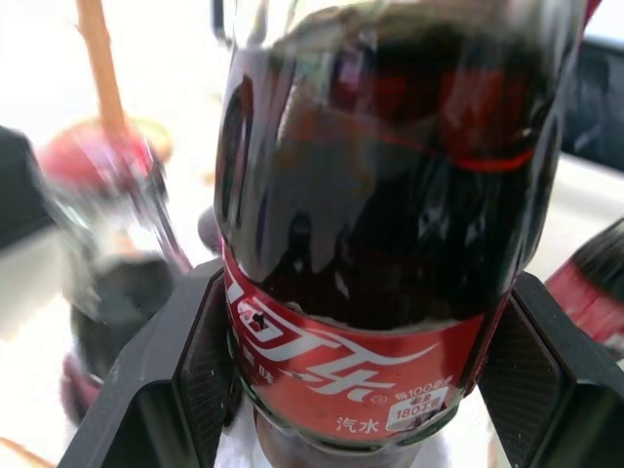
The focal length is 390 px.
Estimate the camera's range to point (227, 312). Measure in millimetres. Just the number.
74

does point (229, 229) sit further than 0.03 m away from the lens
Yep

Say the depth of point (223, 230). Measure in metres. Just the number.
0.063

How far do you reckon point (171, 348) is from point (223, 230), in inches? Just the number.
0.8

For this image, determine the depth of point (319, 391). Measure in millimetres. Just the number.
62

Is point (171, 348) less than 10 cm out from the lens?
Yep

